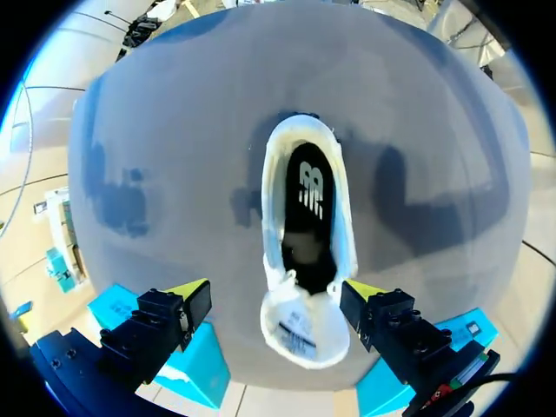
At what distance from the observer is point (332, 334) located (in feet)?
0.381

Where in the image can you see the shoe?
(276, 228)

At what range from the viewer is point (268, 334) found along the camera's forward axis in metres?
0.109

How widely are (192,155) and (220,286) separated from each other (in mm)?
221

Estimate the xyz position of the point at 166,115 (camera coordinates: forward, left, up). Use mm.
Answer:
(234, 183, 160)

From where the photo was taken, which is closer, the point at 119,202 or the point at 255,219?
the point at 255,219

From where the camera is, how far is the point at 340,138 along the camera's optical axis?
211 millimetres

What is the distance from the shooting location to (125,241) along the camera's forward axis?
314 millimetres

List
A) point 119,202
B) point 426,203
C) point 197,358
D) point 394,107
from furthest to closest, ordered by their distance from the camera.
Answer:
point 119,202, point 197,358, point 426,203, point 394,107

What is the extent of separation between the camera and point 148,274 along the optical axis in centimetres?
32.3

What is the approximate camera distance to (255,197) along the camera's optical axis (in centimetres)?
24.6

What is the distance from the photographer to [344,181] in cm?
14.1

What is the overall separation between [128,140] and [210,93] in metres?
0.203

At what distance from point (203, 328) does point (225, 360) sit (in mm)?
170

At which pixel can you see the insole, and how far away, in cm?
(310, 209), 19.5 cm

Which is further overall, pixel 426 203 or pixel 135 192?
pixel 135 192

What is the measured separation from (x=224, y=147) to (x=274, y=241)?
15.3cm

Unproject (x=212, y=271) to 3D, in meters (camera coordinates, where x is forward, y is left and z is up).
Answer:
(0.287, 0.109, -0.100)

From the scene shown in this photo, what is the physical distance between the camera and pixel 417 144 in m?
0.193
